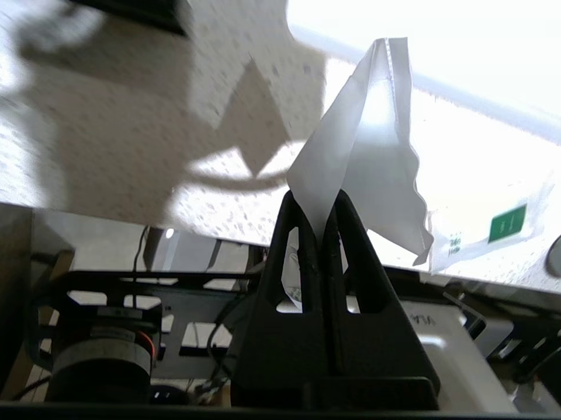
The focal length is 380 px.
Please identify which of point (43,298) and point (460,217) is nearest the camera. point (460,217)
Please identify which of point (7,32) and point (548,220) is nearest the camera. point (7,32)
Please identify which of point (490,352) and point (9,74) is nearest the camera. point (9,74)
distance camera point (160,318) 15.3 in
